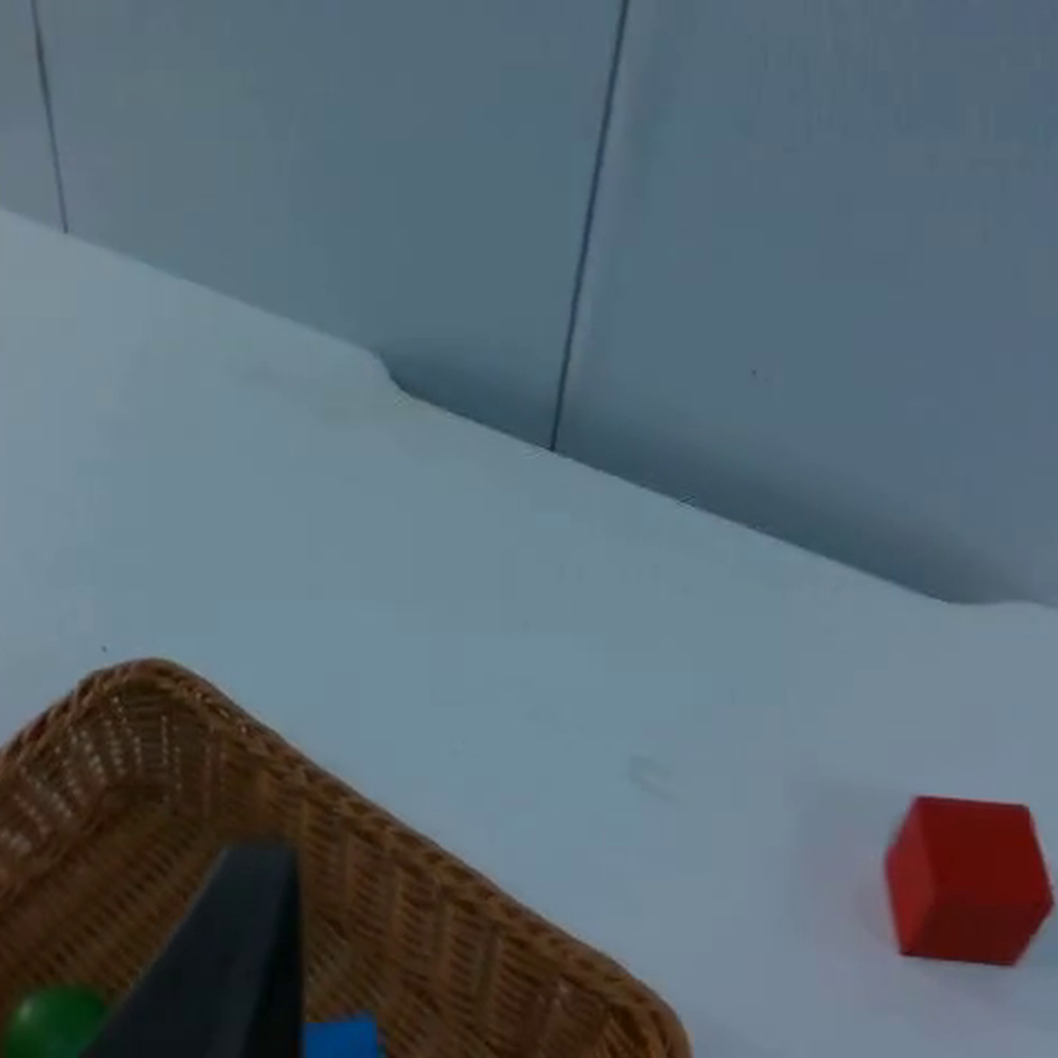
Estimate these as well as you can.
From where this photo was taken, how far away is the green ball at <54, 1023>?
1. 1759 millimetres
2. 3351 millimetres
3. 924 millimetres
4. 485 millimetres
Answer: 4
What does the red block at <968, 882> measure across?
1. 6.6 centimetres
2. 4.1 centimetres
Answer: 1
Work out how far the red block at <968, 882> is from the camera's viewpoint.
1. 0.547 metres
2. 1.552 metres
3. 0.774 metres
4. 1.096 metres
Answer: 1
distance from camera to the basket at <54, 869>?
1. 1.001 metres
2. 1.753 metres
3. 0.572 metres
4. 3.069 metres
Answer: 3
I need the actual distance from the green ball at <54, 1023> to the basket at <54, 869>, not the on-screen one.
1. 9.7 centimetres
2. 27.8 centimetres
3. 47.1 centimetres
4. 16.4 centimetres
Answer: 1
